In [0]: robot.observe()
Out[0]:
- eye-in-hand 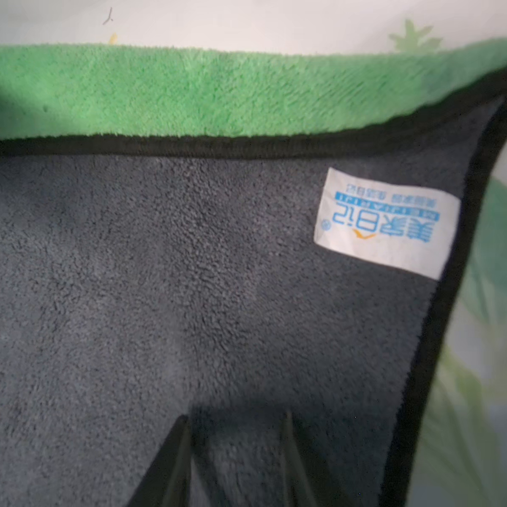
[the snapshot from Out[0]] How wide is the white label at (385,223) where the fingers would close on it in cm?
2.6 cm
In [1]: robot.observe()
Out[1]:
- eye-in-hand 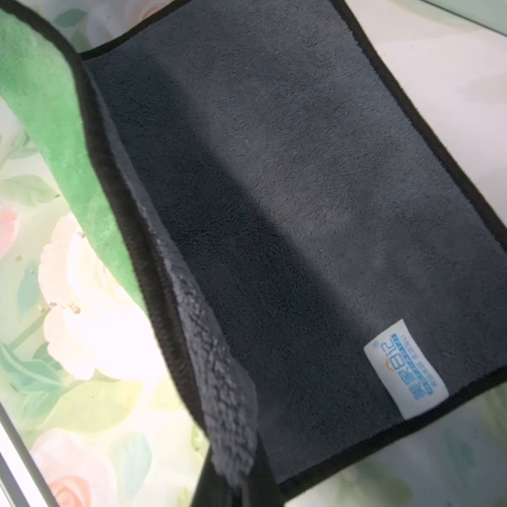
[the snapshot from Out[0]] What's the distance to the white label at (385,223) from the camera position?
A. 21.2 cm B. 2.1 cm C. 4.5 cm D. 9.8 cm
D
